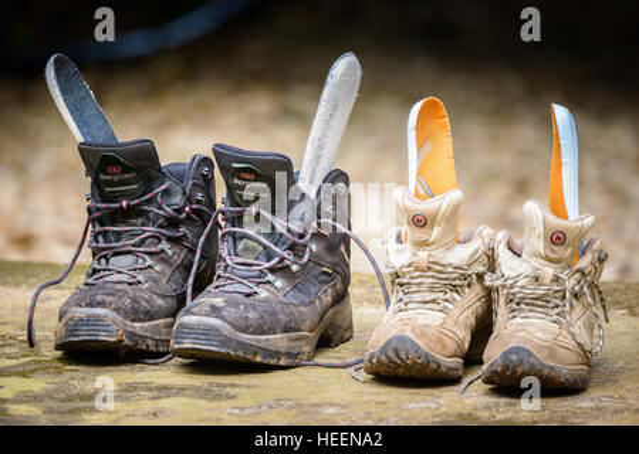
the pair of black boots at <208, 260> camera distance - 127.4 centimeters.
est. distance the dark hiking boot at <271, 270> to the tan hiking boot at <432, 292> - 15.9 centimeters.
the tan hiking boot at <432, 292> camera range - 110.3 centimeters.
point <226, 325> camera range - 109.0 centimeters.
the pair of tan boots at <490, 298> z distance from camera - 113.5 centimeters.
the dark hiking boot at <271, 270> camera range - 116.5 centimeters.
measured depth of point <236, 170> - 116.3 centimeters.
